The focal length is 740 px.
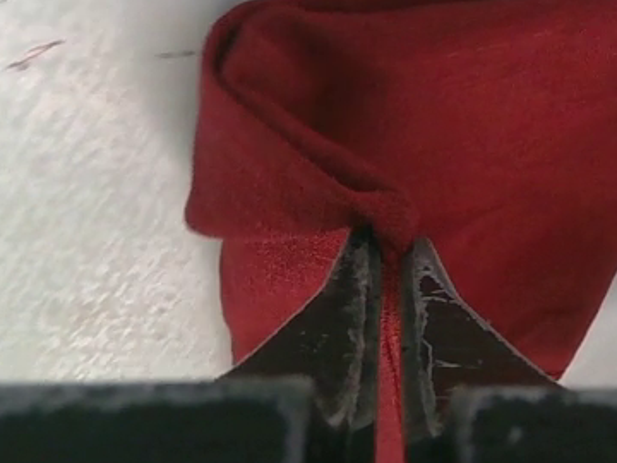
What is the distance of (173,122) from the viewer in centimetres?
18.8

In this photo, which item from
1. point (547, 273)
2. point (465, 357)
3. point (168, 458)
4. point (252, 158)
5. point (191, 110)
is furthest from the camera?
point (547, 273)

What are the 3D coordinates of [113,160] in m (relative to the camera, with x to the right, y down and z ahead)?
(-0.048, -0.018, 0.190)

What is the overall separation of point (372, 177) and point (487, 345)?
2.52 inches

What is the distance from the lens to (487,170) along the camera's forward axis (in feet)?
0.787

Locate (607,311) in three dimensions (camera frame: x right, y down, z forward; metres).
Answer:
(0.176, 0.047, 0.420)

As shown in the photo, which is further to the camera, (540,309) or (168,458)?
(540,309)

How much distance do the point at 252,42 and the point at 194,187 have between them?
1.87 inches

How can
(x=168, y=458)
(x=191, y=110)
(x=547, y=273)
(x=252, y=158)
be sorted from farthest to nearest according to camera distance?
1. (x=547, y=273)
2. (x=191, y=110)
3. (x=252, y=158)
4. (x=168, y=458)

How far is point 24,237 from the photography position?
0.199 m

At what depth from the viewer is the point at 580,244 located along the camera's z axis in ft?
0.992

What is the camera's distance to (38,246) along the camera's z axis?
20.3cm

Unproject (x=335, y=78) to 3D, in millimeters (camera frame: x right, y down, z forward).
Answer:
(7, -40, 188)

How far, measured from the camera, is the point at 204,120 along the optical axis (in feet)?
0.591

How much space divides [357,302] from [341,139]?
10.4 cm

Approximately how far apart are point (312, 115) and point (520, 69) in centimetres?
6.5

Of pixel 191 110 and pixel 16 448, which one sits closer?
pixel 16 448

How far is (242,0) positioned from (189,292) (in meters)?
0.106

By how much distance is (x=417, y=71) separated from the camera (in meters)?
0.193

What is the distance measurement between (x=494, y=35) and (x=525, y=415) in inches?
6.99

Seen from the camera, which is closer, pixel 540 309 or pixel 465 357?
pixel 465 357

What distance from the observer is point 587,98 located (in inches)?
9.01

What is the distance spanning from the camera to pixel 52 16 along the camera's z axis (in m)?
0.155
